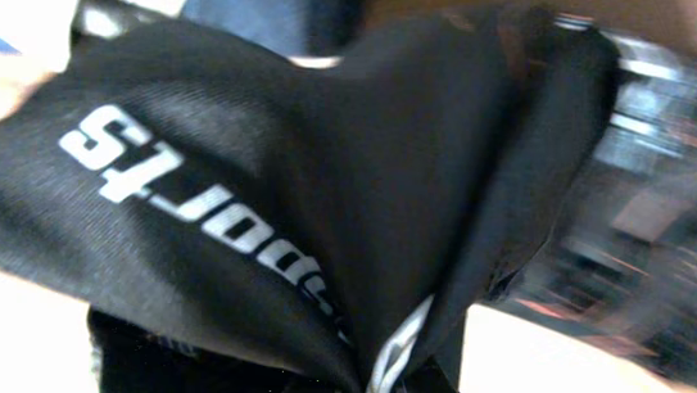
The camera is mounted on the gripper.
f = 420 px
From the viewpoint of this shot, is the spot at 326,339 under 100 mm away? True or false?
true

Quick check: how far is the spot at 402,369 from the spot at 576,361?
That's roughly 254 mm.

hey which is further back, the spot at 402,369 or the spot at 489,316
Probably the spot at 489,316.

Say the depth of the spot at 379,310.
83 mm, roughly.

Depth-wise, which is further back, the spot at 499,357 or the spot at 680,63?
It would be the spot at 499,357.

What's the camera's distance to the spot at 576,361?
Around 264 mm.

